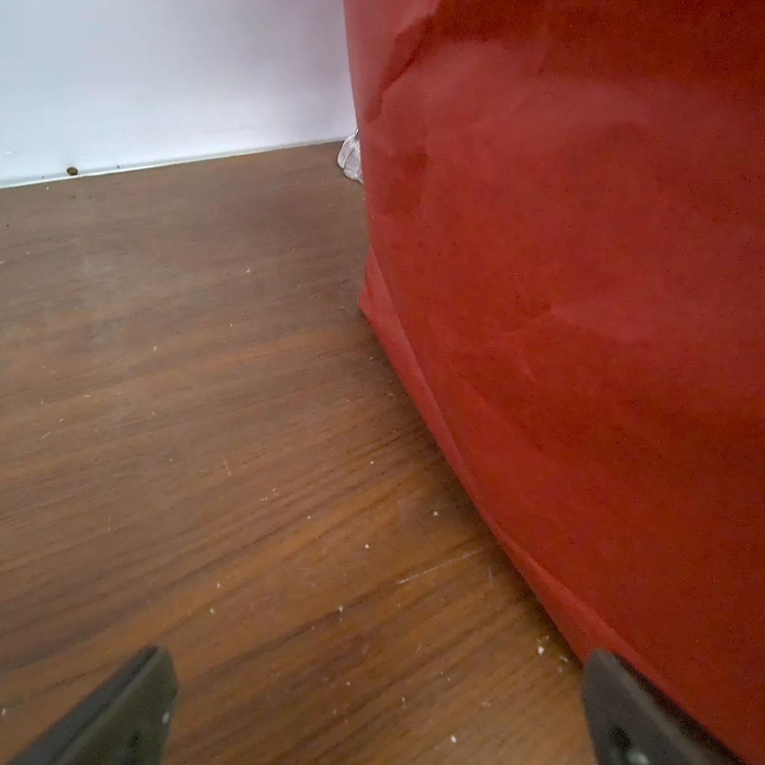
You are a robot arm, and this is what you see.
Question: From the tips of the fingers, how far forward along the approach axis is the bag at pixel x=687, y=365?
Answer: That'd be 0.9 inches.

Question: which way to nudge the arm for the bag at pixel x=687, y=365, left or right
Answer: Going by the photo, right.

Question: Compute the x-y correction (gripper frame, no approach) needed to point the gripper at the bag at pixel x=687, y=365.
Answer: You'd move 2.7 inches right and 2.1 inches up.

